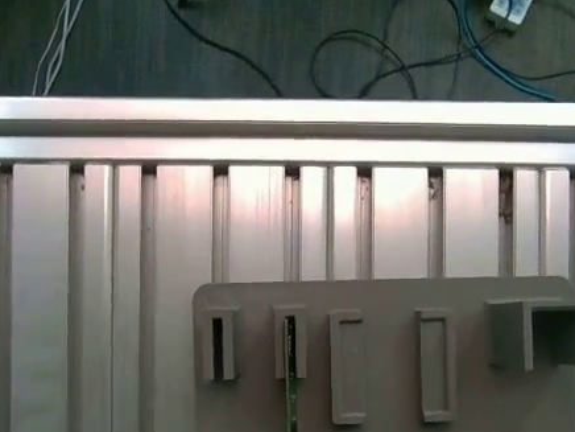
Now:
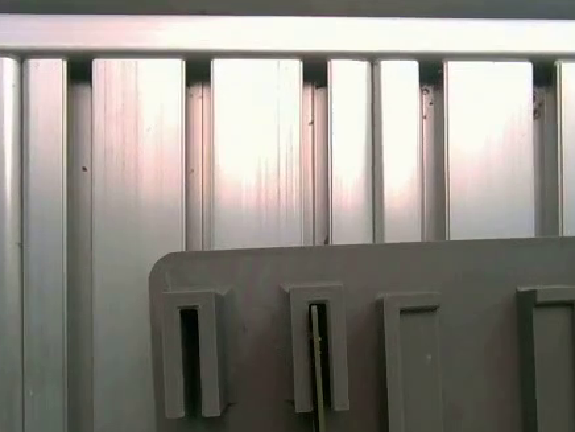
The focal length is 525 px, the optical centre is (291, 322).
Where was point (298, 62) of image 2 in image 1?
[282, 167]
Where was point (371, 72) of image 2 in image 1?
[327, 172]
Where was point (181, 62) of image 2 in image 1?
[210, 167]
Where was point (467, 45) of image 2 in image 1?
[387, 157]
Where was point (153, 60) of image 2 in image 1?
[193, 166]
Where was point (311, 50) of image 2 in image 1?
[290, 160]
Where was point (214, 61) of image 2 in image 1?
[230, 166]
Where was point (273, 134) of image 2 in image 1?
[266, 211]
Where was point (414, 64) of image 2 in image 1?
[354, 168]
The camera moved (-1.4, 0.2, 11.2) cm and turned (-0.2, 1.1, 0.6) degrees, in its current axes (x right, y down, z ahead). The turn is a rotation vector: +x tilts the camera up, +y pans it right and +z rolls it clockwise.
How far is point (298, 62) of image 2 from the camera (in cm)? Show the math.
Same point in image 1: (282, 167)
Lens distortion: small
Corrected for the turn = (282, 167) rotated by (0.2, -1.1, -0.6) degrees = (270, 165)
Disparity in y = 165 − 62 = 103 px
Pixels from centre = 165 − 322 = -157 px
Depth = (focal length × move down − pixels from centre × move ahead) / disparity = (525 × 0.2 − (-157) × 11.2) / 103 = (105 − (-1758.4)) / 103 = 1863.4 / 103 = 18.1 cm
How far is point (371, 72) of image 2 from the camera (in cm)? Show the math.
Same point in image 1: (327, 172)
Lens distortion: small
Corrected for the turn = (327, 172) rotated by (0.2, -1.1, -0.6) degrees = (315, 170)
Disparity in y = 170 − 72 = 98 px
Pixels from centre = 170 − 322 = -152 px
Depth = (focal length × move down − pixels from centre × move ahead) / disparity = (525 × 0.2 − (-152) × 11.2) / 98 = (105 − (-1702.4)) / 98 = 1807.4 / 98 = 18.4 cm
